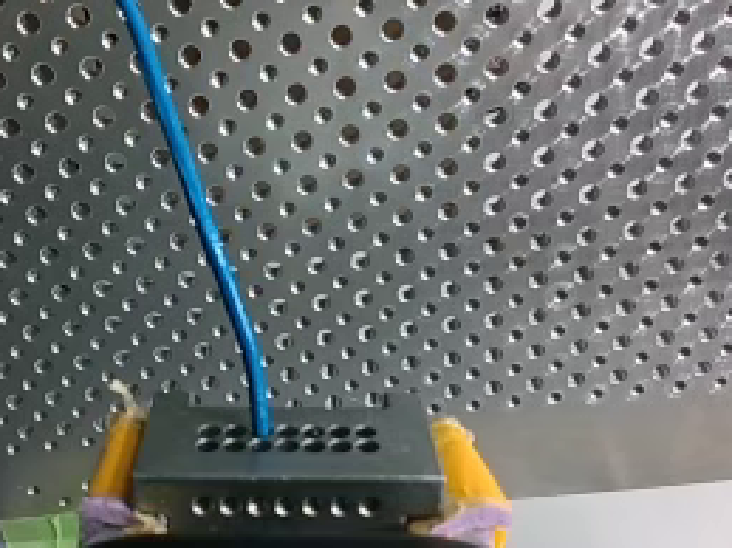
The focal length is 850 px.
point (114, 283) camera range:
38.5 cm
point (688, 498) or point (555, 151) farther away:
Point (688, 498)
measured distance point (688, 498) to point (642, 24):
26.4 cm
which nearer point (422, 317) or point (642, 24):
Point (642, 24)
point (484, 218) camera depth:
38.5 cm
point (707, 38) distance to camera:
35.8 cm
